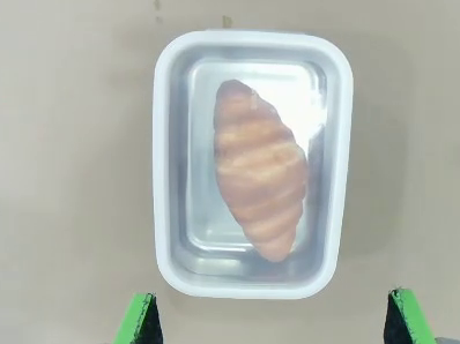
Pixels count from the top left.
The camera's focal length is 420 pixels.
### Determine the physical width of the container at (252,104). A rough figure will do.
5 inches

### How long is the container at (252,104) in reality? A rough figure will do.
8 inches

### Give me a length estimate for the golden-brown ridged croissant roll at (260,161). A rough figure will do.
5 inches

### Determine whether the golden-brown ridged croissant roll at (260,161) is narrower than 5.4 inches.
yes

